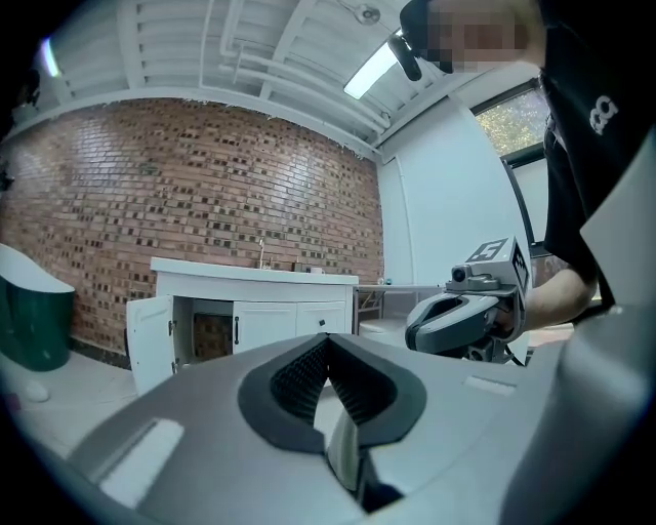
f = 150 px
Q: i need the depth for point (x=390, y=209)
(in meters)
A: Its depth is about 1.818 meters.
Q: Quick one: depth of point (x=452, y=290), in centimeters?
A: The depth is 18.6 centimeters.
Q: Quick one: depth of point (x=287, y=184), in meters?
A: Roughly 1.320 meters.
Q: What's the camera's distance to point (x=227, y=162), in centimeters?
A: Close to 105.1 centimeters.
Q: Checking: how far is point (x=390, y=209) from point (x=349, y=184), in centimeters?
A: My estimate is 60.0 centimeters.
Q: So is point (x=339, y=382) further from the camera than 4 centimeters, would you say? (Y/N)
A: Y
